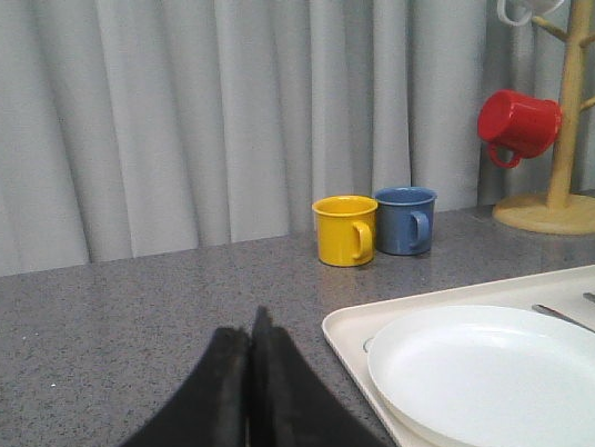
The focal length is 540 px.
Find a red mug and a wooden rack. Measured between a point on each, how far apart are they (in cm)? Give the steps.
Red mug: pixel (517, 125), depth ~ 67.4 cm
Wooden rack: pixel (565, 133), depth ~ 70.4 cm
Difference in the image plane ~ 7.6 cm
Depth difference = 70.4 - 67.4 = 3.0 cm
Total distance = sqrt(difference in the image plane**2 + depth difference**2) = sqrt(7.6**2 + 3.0**2) = 8.2 cm
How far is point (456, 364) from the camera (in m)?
0.44
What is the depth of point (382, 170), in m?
0.78
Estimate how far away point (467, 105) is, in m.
0.77
